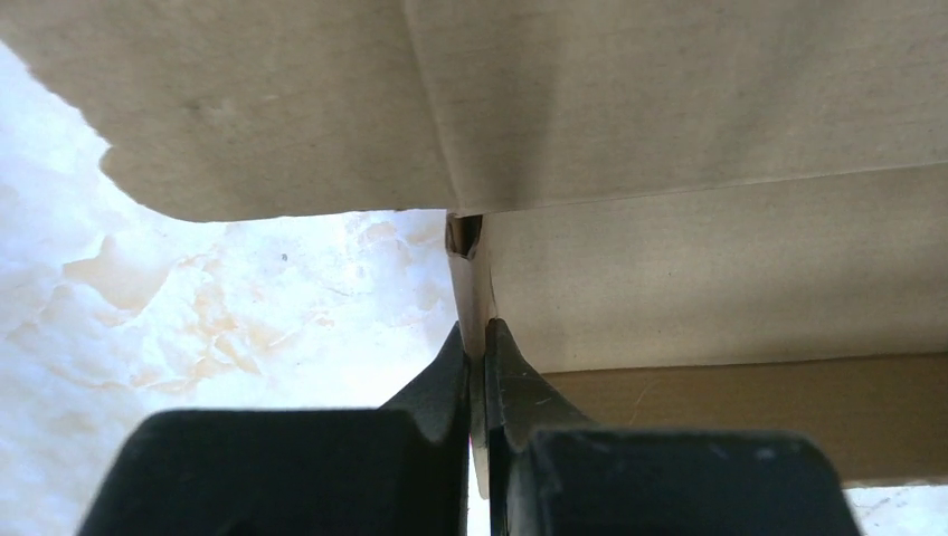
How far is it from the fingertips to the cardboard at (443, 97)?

The cardboard at (443, 97) is 7.8 centimeters away.

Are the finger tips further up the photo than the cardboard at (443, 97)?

No.

